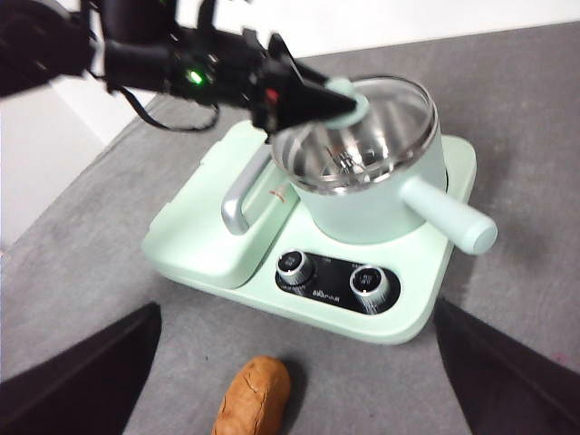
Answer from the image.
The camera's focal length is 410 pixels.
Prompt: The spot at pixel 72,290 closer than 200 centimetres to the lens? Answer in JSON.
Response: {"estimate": true}

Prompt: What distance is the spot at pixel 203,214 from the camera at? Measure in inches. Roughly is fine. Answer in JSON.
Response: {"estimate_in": 20}

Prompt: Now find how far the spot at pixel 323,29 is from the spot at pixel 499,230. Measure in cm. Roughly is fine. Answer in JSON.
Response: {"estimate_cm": 56}

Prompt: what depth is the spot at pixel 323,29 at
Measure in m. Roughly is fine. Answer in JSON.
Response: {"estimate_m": 0.81}

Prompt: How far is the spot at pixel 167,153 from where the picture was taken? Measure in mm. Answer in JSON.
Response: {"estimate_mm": 820}

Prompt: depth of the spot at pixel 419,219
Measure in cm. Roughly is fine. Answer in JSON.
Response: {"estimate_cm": 39}

